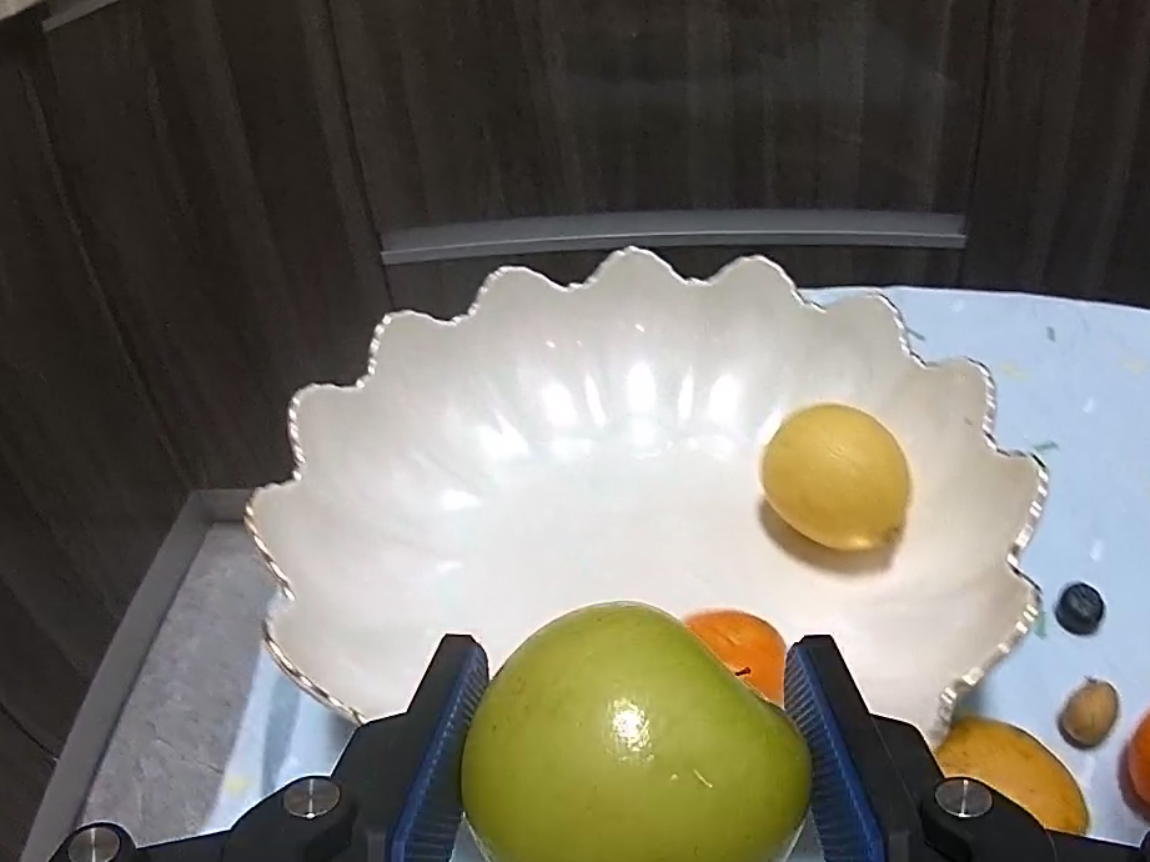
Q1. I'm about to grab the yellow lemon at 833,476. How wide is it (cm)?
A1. 6 centimetres

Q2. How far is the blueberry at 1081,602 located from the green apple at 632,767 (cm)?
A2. 26 centimetres

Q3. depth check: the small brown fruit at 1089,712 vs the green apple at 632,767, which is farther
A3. The small brown fruit

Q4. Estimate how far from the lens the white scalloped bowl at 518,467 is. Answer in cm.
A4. 35 centimetres

